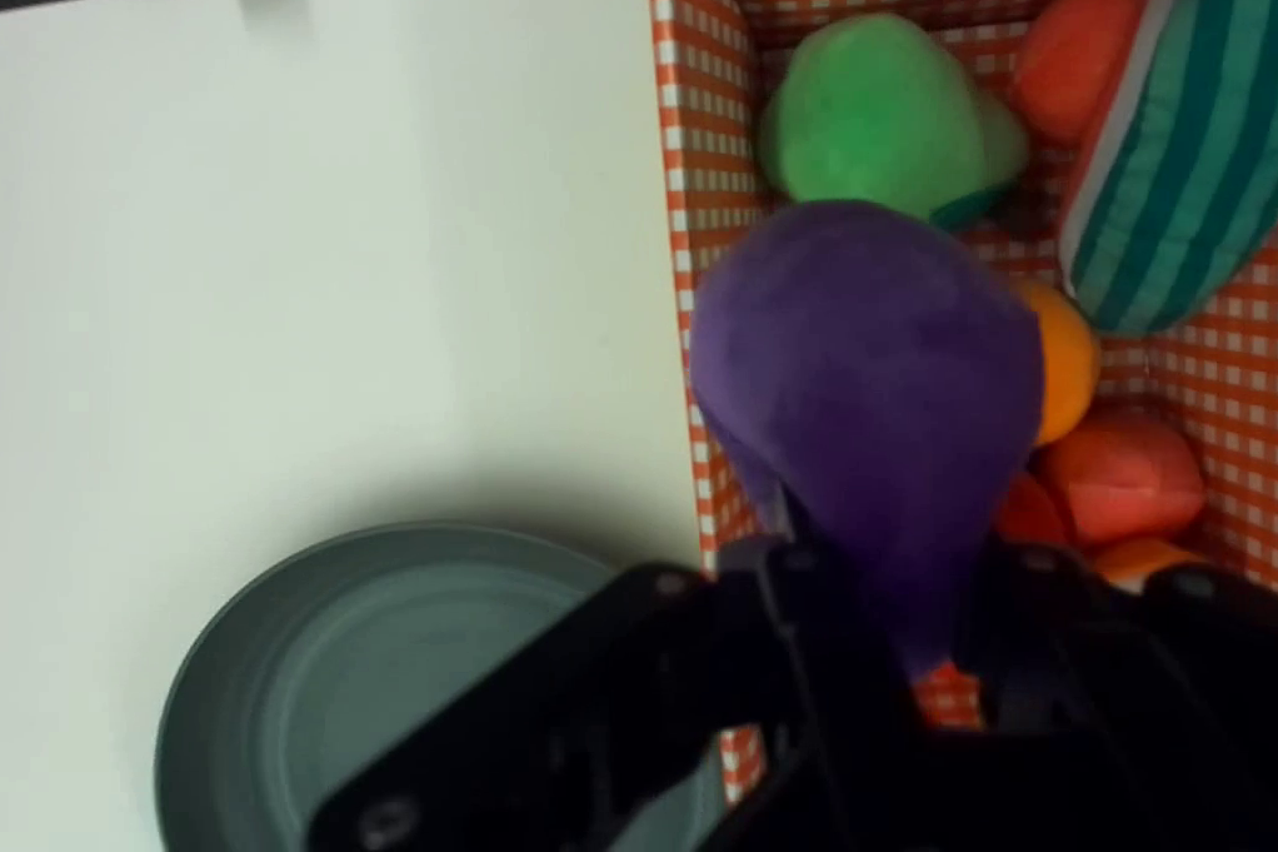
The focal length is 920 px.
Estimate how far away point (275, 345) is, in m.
0.366
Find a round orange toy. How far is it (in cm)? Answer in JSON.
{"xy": [1119, 472], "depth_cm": 29.9}
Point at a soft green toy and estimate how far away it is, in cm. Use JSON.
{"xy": [885, 130], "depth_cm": 25.8}
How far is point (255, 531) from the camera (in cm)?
38.4
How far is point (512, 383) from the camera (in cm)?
36.3
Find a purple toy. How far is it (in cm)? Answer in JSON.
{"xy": [864, 353], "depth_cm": 14.2}
